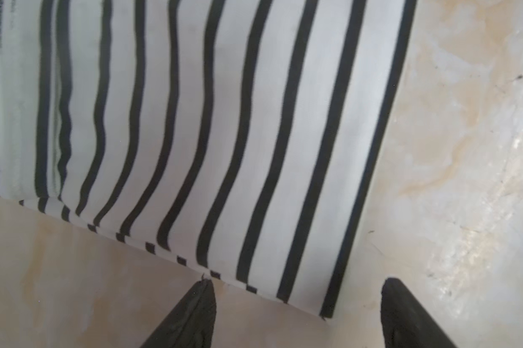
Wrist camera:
**Question:** Tell me the along-axis distance from the gripper's tips to the striped cloth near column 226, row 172.
**Answer:** About 2.2 in.

**Question:** How much left-right adjustment before the fingers are lined up with the striped cloth?
**Answer:** Left: 1.2 in.

**Question:** In the gripper frame, where vertically is the striped cloth compared with the gripper's line of pointing?
**Answer:** Up: 0.5 in.

